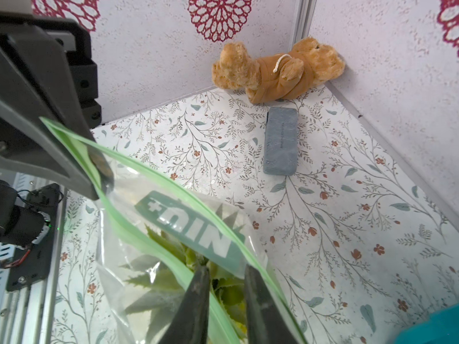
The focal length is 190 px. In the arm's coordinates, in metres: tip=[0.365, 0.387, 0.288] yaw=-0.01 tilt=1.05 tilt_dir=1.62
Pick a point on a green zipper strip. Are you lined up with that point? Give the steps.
Green zipper strip: pixel (71, 140)
Going straight down, the gripper lands at: (243, 296)
Error right in the image ≈ -0.068 m
Error up in the image ≈ 0.048 m
Image right, in the arm's axes = (cos(yaw), sin(yaw)) = (cos(-0.01), sin(-0.01)) = (1.000, -0.010)
Image up, in the arm's axes = (-sin(yaw), cos(yaw)) = (0.010, 1.000)
Move = error right * image right + error up * image up = -0.068 * (1.000, -0.010) + 0.048 * (0.010, 1.000) = (-0.068, 0.049) m
Goal = tip + move = (0.365, 0.387) + (-0.068, 0.049) = (0.297, 0.436) m
Distance to move = sqrt((-0.068)^2 + 0.049^2) = 0.084 m
Lined up (within 0.02 m)? 0.084 >= 0.02, so no
